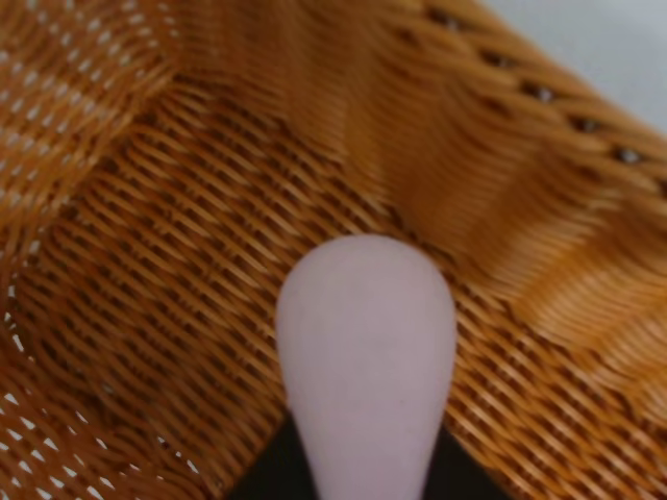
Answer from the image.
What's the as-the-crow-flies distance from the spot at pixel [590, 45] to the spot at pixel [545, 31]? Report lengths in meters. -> 0.016 m
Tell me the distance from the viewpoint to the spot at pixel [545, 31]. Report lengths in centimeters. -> 21.9 cm
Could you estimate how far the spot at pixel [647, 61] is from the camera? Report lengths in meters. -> 0.217 m
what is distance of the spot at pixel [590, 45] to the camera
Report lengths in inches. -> 8.6 in
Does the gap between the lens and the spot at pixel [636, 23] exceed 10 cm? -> yes
